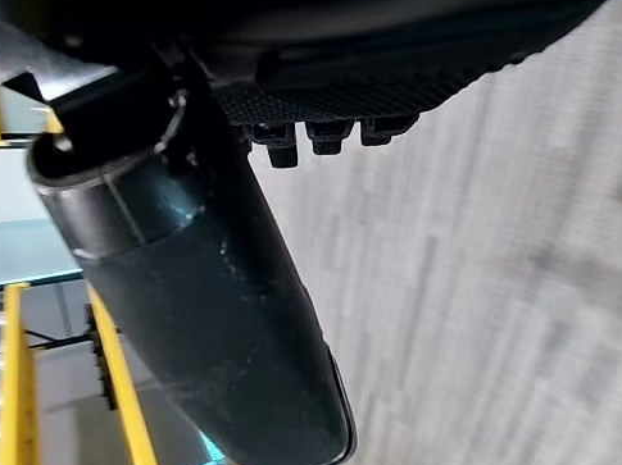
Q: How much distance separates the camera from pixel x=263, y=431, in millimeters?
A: 69 millimeters.
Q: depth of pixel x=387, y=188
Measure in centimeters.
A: 90.0 centimeters.
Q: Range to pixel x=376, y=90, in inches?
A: 2.7 inches.
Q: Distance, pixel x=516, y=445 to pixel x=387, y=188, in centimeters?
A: 55.8 centimeters.
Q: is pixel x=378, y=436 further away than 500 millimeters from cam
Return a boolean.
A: True
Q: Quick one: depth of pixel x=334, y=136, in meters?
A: 0.114 meters.
